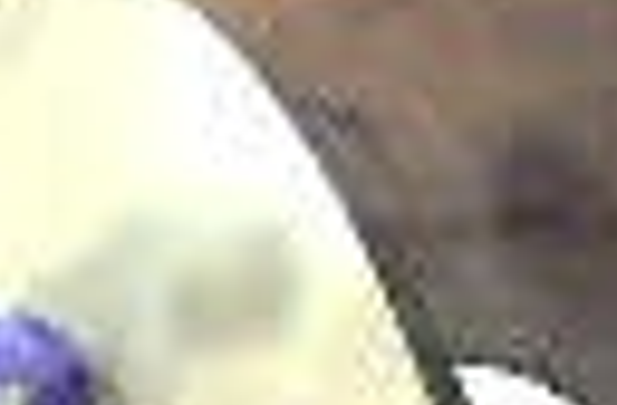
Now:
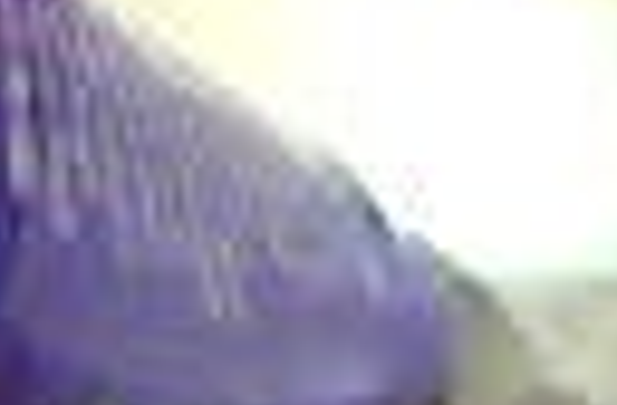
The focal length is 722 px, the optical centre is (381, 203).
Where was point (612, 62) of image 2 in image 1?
[23, 187]
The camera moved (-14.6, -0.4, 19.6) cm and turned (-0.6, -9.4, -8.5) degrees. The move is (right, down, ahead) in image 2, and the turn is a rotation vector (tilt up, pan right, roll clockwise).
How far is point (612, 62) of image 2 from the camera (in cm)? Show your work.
Same point in image 1: (23, 187)
Lens distortion: too large to triangulate
Depth by eye ≈ 12.5 cm
